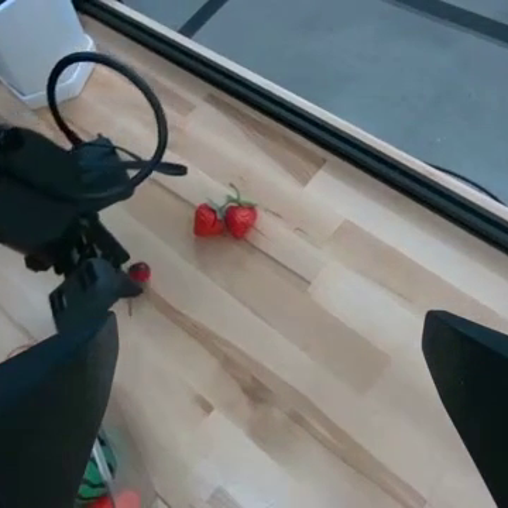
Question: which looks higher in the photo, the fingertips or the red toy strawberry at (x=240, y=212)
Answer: the red toy strawberry at (x=240, y=212)

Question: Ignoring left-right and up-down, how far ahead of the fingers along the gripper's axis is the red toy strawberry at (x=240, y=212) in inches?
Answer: 13.4 in

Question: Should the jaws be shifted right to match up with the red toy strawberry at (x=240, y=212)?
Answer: no

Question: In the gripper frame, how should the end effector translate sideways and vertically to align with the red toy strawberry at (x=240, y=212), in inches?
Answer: left 0.4 in and down 2.6 in

